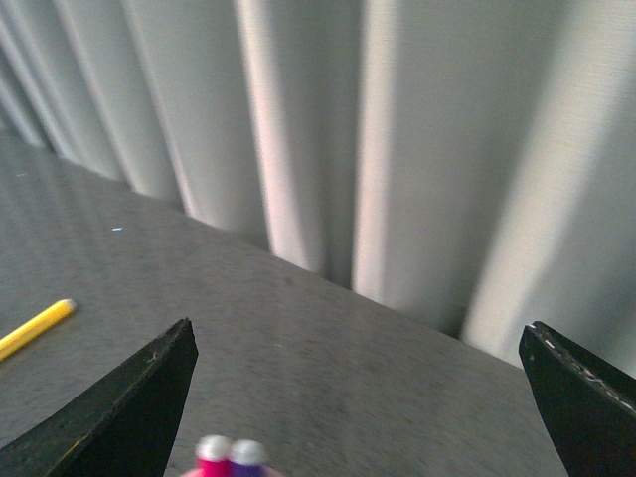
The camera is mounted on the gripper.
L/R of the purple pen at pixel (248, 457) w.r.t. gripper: left
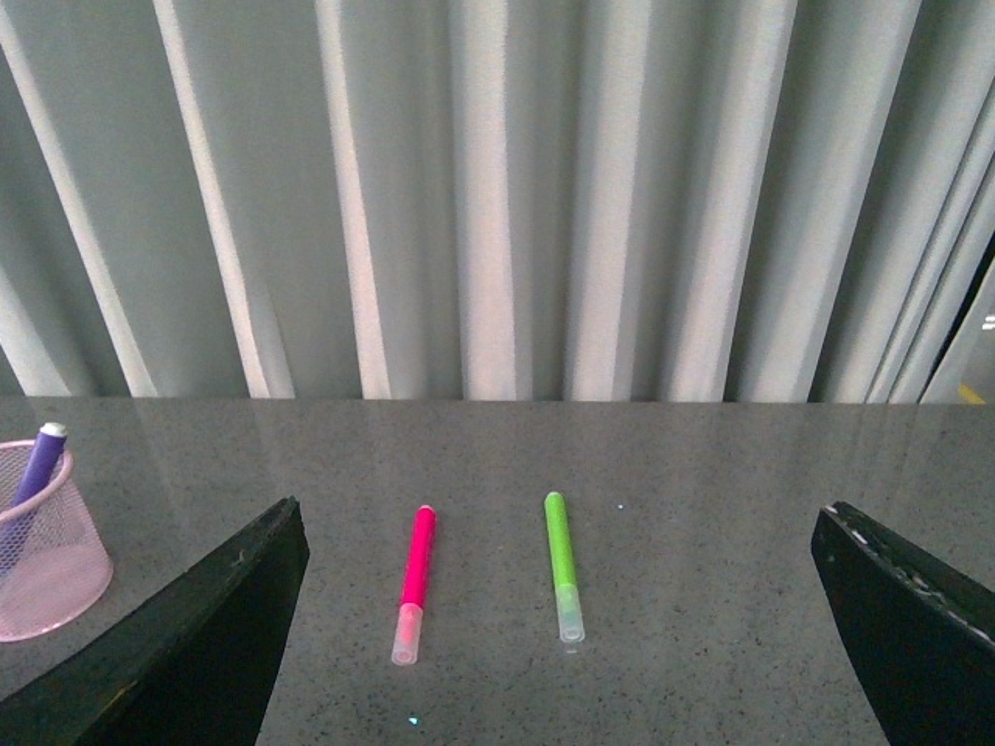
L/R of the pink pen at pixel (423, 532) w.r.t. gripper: left
